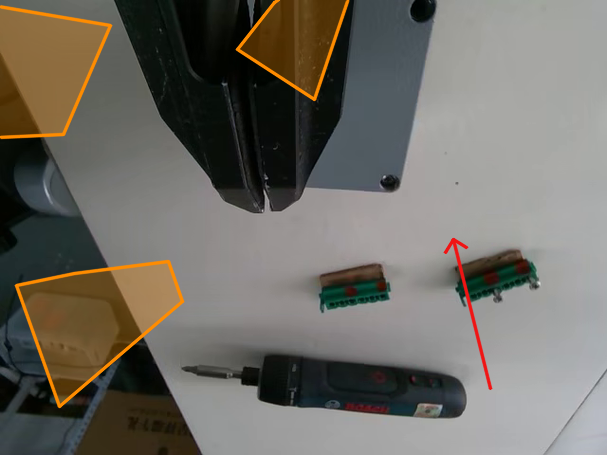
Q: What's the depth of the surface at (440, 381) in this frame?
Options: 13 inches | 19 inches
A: 13 inches
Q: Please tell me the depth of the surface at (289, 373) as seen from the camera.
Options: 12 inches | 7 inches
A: 12 inches
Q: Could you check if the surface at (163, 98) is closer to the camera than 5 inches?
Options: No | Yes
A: Yes
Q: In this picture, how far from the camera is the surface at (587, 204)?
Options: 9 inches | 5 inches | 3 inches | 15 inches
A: 9 inches
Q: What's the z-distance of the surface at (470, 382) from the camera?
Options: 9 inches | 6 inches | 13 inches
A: 13 inches
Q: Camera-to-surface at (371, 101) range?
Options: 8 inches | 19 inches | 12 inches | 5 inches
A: 5 inches
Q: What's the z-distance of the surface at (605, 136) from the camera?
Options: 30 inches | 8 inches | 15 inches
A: 8 inches
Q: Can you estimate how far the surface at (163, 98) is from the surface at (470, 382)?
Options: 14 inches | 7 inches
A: 14 inches
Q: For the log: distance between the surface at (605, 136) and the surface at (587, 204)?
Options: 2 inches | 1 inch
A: 2 inches
